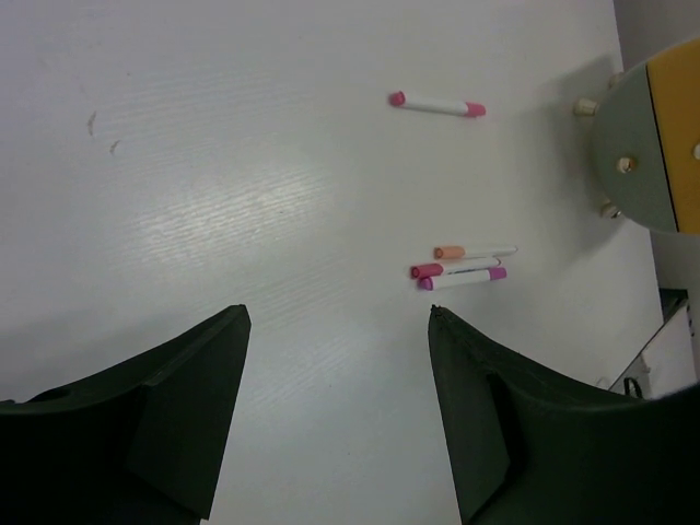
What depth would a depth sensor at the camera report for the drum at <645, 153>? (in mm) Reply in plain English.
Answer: As far as I can tell, the drum at <645, 153> is 514 mm from the camera.
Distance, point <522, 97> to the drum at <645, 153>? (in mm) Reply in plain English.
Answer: Measured point to point, point <522, 97> and the drum at <645, 153> are 167 mm apart.
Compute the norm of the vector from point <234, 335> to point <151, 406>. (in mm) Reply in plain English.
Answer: The estimated distance from point <151, 406> to point <234, 335> is 56 mm.
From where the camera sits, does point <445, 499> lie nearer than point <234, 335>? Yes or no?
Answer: No
